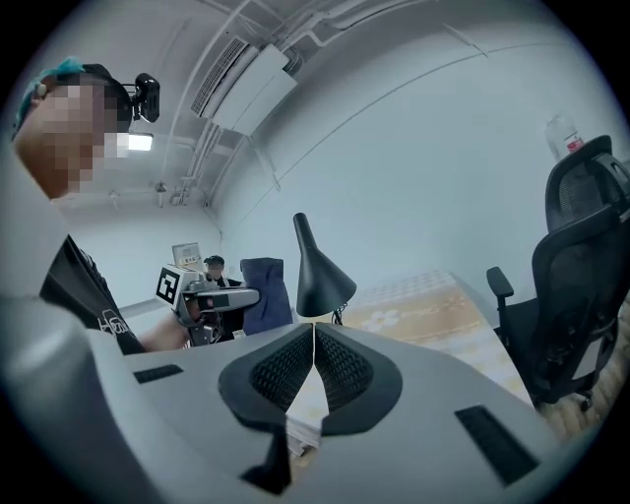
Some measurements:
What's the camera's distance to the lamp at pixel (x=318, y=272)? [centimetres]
31.0
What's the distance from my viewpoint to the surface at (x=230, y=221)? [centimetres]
231.9
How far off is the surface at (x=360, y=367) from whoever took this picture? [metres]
0.062
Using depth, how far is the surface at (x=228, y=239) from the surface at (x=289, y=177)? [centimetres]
168.5
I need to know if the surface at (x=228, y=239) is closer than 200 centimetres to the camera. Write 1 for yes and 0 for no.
0
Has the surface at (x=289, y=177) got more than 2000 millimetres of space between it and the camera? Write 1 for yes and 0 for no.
0
